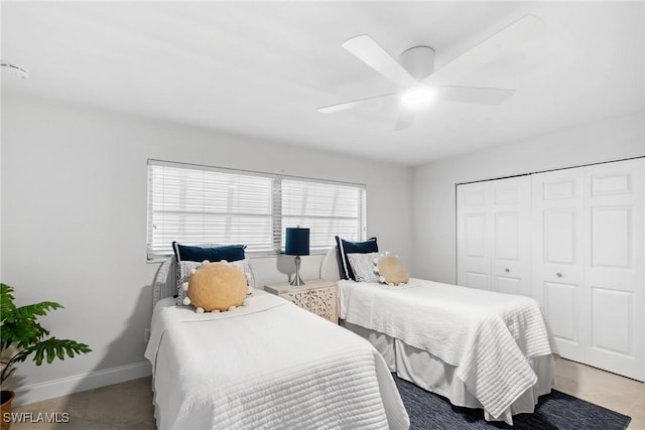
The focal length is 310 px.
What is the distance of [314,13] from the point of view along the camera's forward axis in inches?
58.1

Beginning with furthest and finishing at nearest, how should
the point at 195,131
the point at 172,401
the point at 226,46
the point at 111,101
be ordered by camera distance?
the point at 195,131
the point at 111,101
the point at 226,46
the point at 172,401

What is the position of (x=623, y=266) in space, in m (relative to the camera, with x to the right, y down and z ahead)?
(2.70, 0.46, 2.79)

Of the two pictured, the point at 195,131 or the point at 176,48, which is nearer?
the point at 176,48

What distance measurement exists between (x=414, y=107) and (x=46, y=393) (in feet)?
11.4

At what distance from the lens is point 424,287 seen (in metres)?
3.15

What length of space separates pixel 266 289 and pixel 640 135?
371cm

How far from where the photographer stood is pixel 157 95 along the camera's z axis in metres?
2.35

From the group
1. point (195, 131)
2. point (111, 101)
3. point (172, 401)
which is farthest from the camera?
point (195, 131)

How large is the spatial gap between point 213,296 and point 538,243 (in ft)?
10.9

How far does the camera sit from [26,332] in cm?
189

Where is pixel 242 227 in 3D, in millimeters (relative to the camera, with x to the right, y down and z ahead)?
(-861, 130, 3350)

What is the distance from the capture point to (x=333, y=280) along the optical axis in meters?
3.84

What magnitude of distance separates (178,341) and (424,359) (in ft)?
6.26

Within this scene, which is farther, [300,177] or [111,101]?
[300,177]

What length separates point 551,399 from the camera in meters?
2.40

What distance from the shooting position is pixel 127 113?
2691 millimetres

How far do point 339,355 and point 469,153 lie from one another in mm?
3457

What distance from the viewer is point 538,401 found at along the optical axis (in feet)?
7.79

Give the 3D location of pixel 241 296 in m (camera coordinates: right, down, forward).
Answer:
(-0.60, 0.60, 2.30)

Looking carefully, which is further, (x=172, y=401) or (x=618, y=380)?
(x=618, y=380)

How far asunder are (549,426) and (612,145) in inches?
97.7

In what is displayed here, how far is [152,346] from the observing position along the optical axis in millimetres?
2029
